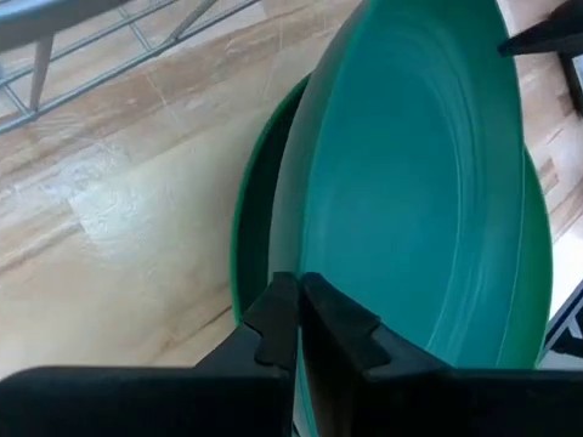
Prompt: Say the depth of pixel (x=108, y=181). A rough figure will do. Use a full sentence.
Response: The camera is separated from pixel (x=108, y=181) by 0.19 meters.

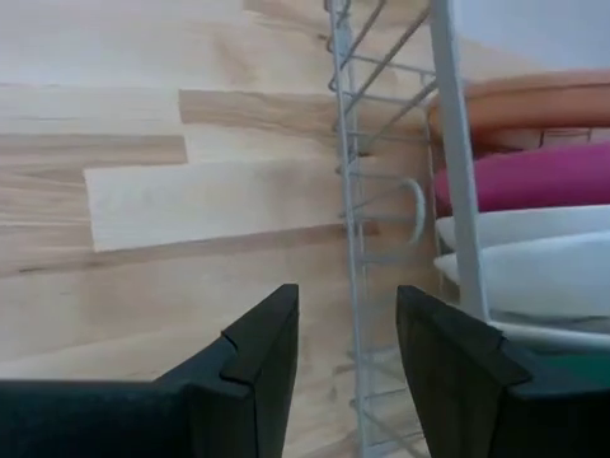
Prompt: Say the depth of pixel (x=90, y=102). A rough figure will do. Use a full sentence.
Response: The camera is separated from pixel (x=90, y=102) by 0.22 meters.

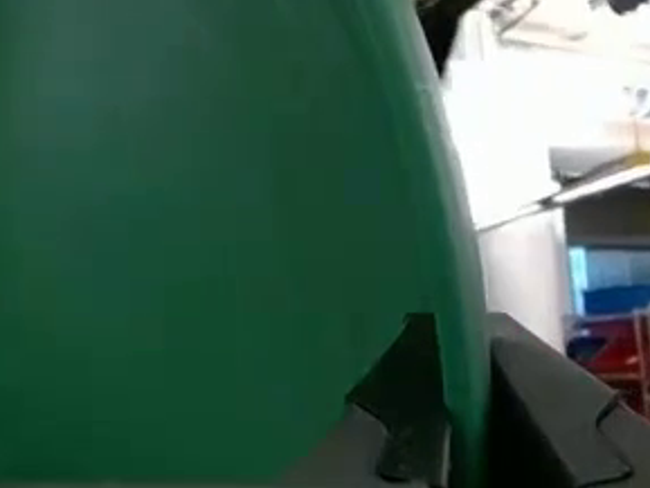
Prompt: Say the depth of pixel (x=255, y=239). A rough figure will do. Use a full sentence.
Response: The camera is separated from pixel (x=255, y=239) by 0.14 meters.

